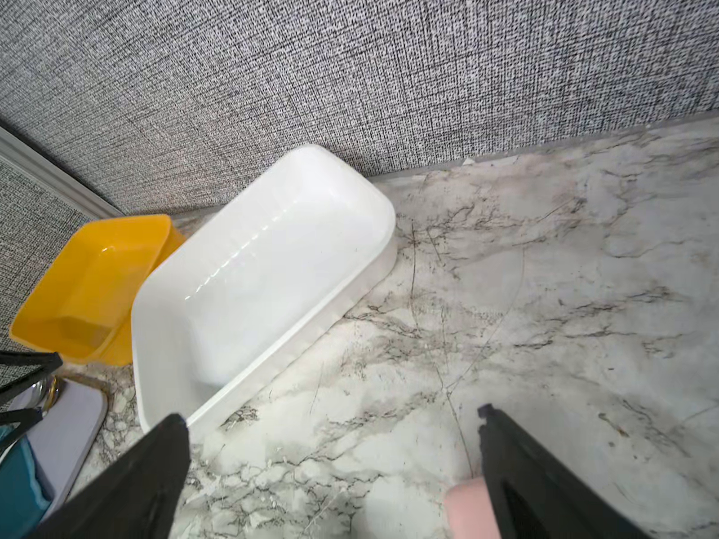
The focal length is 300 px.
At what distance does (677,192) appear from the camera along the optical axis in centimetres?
30.9

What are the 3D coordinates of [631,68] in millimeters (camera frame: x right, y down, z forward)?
(283, -197, 339)

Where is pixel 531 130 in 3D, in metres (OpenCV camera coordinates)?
(0.216, -0.165, 0.401)

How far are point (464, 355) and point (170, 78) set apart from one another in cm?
51.7

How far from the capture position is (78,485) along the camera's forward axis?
0.389m

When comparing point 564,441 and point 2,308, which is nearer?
point 564,441

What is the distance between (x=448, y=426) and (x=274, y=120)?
0.434m

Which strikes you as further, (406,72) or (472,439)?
(406,72)

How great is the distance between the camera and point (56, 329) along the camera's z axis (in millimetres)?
544

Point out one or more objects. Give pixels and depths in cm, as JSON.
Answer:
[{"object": "pink sharpener", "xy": [468, 509], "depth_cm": 19.0}, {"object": "white box", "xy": [263, 279], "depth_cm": 45.2}]

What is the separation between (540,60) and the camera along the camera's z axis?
1.124 feet

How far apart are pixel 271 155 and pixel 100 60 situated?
0.879 ft

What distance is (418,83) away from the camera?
37.7 centimetres

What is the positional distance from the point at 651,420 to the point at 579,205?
19.0 centimetres

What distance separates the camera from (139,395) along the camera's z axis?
0.322 m

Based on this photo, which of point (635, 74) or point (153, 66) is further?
point (153, 66)

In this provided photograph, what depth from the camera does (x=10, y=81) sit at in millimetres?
445

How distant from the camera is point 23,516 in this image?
38.1 centimetres
